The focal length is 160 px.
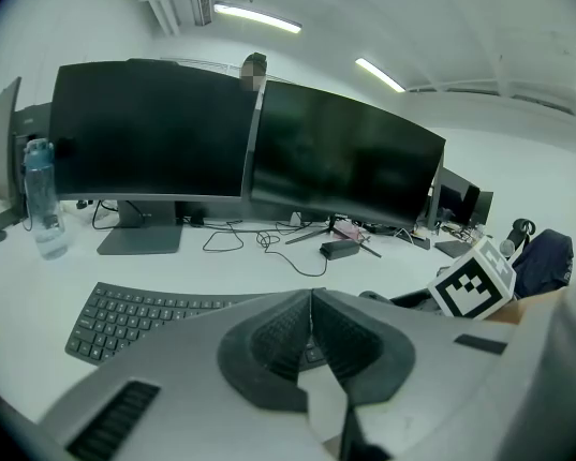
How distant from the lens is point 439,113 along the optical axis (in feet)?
6.65

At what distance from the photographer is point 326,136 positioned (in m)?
0.40

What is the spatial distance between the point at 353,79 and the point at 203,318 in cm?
398.8

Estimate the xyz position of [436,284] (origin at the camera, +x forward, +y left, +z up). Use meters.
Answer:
(0.126, -0.150, -0.061)

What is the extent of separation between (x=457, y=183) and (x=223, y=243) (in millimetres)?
1615

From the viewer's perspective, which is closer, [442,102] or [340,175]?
[340,175]

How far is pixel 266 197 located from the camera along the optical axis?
503mm

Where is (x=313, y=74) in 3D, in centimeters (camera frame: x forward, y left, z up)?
(211.0, -38.8, 279.1)

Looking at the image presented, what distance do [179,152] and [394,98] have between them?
467.1 cm

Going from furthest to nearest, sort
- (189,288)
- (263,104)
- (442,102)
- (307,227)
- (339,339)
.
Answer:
(442,102), (307,227), (263,104), (189,288), (339,339)

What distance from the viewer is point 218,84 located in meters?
0.28

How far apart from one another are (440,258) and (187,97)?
41.21 inches

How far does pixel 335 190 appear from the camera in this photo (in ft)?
1.57

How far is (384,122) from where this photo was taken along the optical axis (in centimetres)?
35.9

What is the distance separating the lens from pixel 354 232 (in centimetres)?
61.0

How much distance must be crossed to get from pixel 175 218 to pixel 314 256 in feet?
1.40

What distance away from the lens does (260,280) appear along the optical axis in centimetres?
34.5

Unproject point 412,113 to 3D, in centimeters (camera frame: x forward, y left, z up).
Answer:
(260.6, -295.8, 279.8)

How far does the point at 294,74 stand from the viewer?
205.7 cm

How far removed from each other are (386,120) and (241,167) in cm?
44.1

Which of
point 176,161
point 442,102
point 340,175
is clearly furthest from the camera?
point 442,102

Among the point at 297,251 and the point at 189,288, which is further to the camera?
the point at 297,251

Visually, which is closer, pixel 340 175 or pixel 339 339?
pixel 339 339
